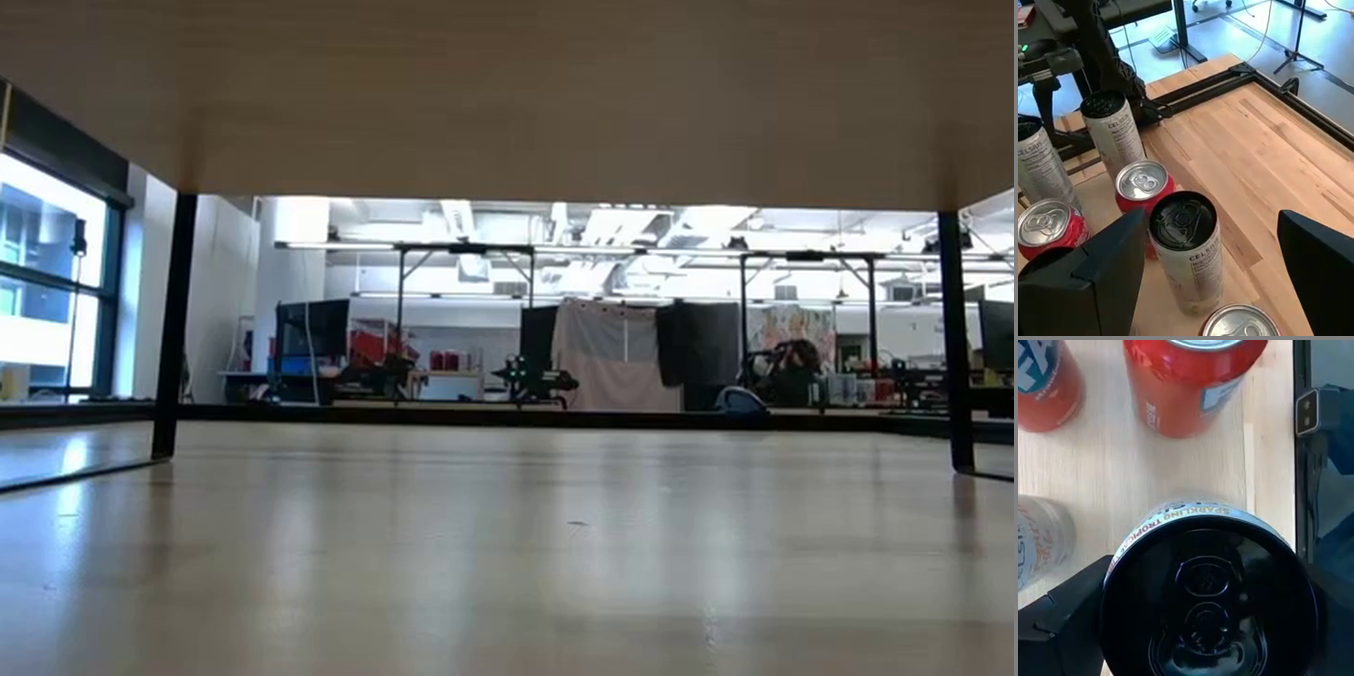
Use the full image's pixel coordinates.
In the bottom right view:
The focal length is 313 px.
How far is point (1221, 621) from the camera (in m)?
0.079
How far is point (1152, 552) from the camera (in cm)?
7.8
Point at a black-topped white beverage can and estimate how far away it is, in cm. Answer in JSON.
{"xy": [1209, 600], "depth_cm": 7.9}
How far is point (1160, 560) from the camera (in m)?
0.078
